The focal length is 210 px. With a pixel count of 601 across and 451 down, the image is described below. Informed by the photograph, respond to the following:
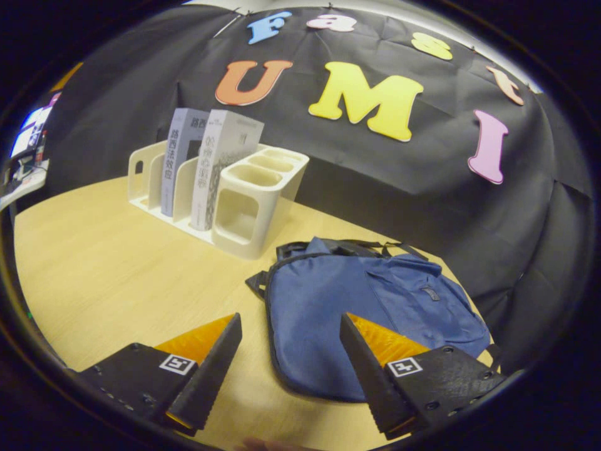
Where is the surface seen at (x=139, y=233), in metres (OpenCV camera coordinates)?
(-0.297, 0.007, 0.295)

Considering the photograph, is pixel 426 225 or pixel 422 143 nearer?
pixel 422 143

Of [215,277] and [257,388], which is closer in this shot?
[257,388]

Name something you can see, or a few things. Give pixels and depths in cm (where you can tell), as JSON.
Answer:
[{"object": "bookshelf", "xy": [243, 207], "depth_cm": 32.8}, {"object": "schoolbag", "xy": [355, 300], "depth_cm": 25.1}, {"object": "table", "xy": [111, 275]}]

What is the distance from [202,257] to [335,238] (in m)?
0.34

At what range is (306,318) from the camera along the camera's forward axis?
0.693 feet

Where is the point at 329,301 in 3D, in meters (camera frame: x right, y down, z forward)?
(0.038, 0.107, 0.241)

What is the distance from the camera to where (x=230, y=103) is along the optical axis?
678 millimetres

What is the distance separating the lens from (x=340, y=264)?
321 mm

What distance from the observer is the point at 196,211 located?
34.6 cm

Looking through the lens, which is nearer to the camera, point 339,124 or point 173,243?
point 173,243

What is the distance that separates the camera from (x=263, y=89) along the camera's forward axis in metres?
0.63

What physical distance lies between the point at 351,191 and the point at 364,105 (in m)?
0.35

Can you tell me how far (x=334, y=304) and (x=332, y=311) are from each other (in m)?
0.01

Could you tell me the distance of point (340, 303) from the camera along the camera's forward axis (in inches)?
9.49

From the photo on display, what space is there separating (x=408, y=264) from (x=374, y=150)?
441 mm

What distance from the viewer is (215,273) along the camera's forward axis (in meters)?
0.28

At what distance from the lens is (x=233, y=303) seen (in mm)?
235
